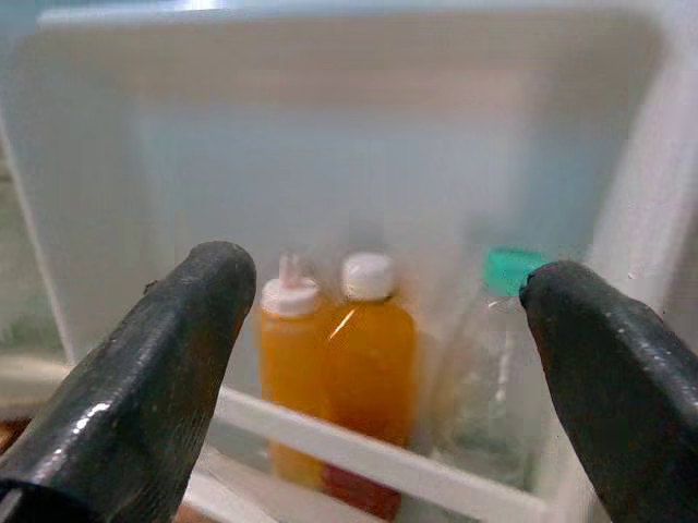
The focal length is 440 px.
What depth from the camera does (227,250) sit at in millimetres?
92

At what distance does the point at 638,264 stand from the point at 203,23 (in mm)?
211

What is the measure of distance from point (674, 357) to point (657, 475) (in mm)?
17

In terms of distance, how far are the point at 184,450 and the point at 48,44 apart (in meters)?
0.265

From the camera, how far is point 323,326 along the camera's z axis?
0.257m

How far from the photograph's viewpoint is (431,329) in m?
0.258

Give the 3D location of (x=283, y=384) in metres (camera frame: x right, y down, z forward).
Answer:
(-0.040, 0.078, 0.270)

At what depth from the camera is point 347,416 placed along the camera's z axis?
0.261m

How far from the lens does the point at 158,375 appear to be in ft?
0.198

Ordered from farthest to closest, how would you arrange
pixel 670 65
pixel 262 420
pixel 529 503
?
pixel 262 420
pixel 529 503
pixel 670 65

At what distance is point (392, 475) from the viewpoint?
0.238 m

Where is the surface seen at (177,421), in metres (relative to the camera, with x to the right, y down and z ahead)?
(-0.026, 0.025, 0.066)

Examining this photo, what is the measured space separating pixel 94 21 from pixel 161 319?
0.772 ft

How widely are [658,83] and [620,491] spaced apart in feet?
0.428

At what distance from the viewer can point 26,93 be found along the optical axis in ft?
0.810

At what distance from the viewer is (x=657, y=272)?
6.04 inches

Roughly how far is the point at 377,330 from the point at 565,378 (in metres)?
0.160

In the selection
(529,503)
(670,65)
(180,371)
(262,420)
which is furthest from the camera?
(262,420)

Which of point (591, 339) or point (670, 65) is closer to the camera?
point (591, 339)

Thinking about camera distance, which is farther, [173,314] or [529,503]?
[529,503]

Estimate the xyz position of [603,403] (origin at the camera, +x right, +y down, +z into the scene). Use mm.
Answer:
(42, 24, 72)

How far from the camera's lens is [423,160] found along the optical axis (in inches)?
8.84

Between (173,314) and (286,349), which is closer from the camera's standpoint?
(173,314)
